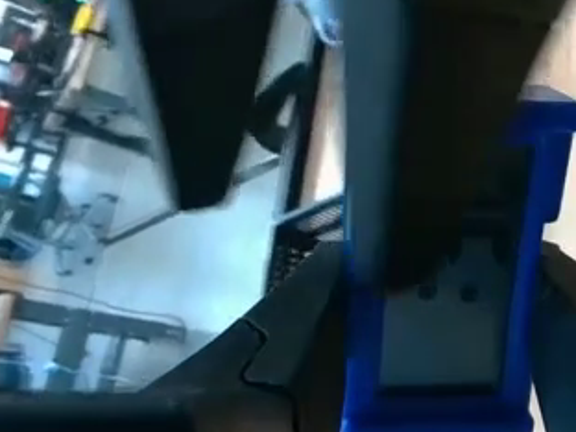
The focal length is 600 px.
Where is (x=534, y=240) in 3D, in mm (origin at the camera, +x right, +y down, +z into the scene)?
(39, 4, 90)

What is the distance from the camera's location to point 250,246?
2959 millimetres

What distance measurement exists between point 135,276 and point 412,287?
4443mm

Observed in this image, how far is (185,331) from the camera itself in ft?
11.06

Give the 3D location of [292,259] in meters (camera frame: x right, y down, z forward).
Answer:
(0.006, 0.035, 0.502)

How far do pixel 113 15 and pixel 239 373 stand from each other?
0.07 m

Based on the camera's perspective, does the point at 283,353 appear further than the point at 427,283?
No

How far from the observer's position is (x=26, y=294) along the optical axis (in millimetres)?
3233

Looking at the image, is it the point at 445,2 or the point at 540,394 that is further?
the point at 540,394

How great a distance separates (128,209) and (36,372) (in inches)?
50.64

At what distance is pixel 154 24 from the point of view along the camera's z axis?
4.04 inches

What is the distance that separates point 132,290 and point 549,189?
14.612 ft

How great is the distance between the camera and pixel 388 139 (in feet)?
0.20

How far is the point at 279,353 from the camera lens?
70 mm

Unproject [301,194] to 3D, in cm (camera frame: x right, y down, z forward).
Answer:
(1.5, -2.1, 59.2)

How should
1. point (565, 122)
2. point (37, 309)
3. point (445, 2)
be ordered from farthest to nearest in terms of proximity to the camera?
point (37, 309)
point (565, 122)
point (445, 2)

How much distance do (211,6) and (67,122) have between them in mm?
4015

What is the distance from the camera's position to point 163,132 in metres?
0.11

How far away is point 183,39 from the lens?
0.11 metres

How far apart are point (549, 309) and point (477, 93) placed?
0.04 meters

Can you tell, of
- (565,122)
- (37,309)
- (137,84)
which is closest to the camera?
(565,122)

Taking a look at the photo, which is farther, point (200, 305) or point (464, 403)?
point (200, 305)

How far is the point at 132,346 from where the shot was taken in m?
3.50
